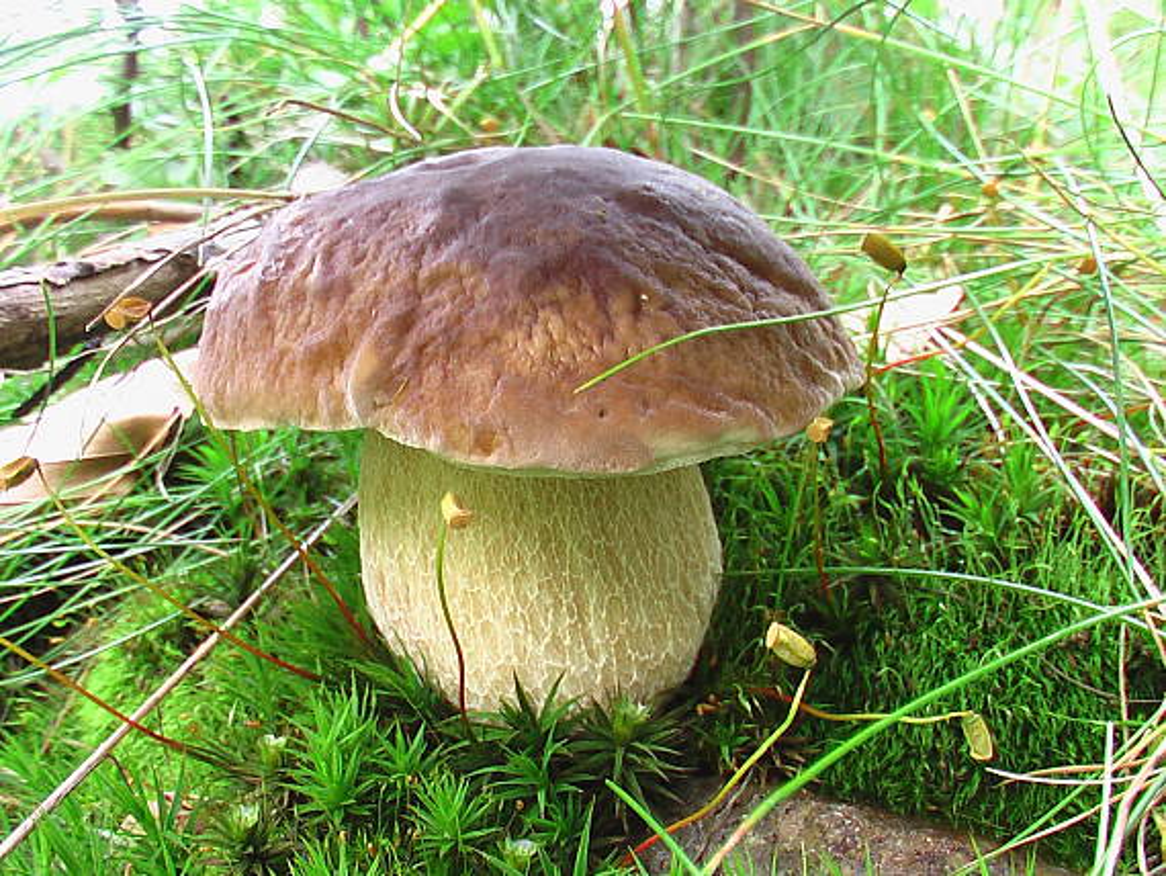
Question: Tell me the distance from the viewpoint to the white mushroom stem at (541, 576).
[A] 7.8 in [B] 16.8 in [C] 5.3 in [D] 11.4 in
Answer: A

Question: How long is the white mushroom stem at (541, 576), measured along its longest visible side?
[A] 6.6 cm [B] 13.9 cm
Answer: A

